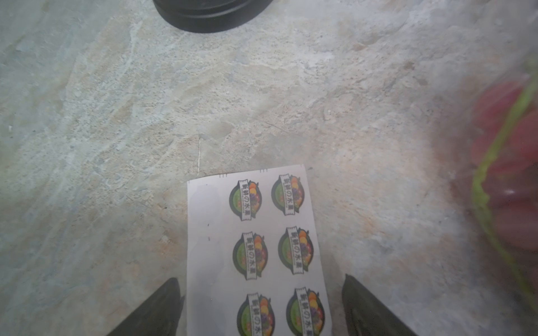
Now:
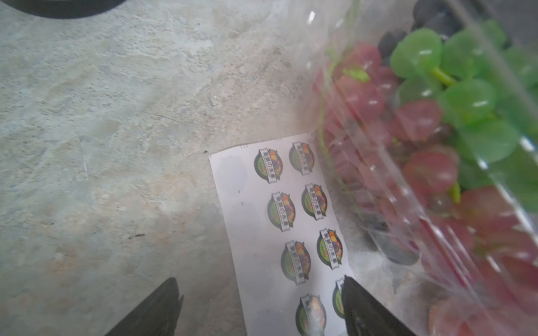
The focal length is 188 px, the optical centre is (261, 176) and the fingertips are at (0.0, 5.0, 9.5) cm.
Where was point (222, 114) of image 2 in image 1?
[335, 130]
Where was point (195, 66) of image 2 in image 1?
[312, 78]
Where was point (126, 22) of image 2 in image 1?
[253, 35]
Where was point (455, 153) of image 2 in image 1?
out of view
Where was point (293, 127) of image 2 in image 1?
[423, 157]
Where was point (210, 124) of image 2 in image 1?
[319, 140]
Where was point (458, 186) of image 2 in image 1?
out of view
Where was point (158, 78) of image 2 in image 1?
[273, 88]
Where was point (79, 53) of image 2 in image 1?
[211, 62]
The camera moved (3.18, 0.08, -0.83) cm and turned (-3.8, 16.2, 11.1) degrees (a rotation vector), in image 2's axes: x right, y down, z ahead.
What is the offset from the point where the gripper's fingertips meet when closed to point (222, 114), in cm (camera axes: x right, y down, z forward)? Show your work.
Same point in image 1: (335, 130)
Lens distortion: small
Without the rotation = (335, 130) rotated by (3.8, -16.2, -11.1) degrees = (269, 112)
Parallax in x = 269 − 222 = 47 px
Pixels from centre = 269 − 261 = 8 px
Depth = (focal length × move right − pixels from centre × move ahead) / parallax = (188 × 3.18 − 8 × (-0.83)) / 47 = (597.84 − (-6.64)) / 47 = 604.48 / 47 = 12.9 cm
Right of the camera ≈ -2.7 cm
Down from the camera ≈ -4.0 cm
From the fingertips = (right, down, depth) − fingertips = (-2.7, -4.0, 12.9) − (0.0, 5.0, 9.5) = (-2.7, -9.0, 3.4) cm
Would the fingertips close on that exact spot? no
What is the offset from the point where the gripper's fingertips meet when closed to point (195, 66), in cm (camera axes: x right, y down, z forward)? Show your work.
Same point in image 1: (312, 78)
Lens distortion: small
Without the rotation = (312, 78) rotated by (3.8, -16.2, -11.1) degrees = (238, 61)
Parallax in x = 238 − 195 = 43 px
Pixels from centre = 238 − 261 = -23 px
Depth = (focal length × move right − pixels from centre × move ahead) / parallax = (188 × 3.18 − (-23) × (-0.83)) / 43 = (597.84 − 19.09) / 43 = 578.75 / 43 = 13.5 cm
Right of the camera ≈ -4.7 cm
Down from the camera ≈ -7.4 cm
From the fingertips = (right, down, depth) − fingertips = (-4.7, -7.4, 13.5) − (0.0, 5.0, 9.5) = (-4.7, -12.4, 4.0) cm
Would the fingertips close on that exact spot? no
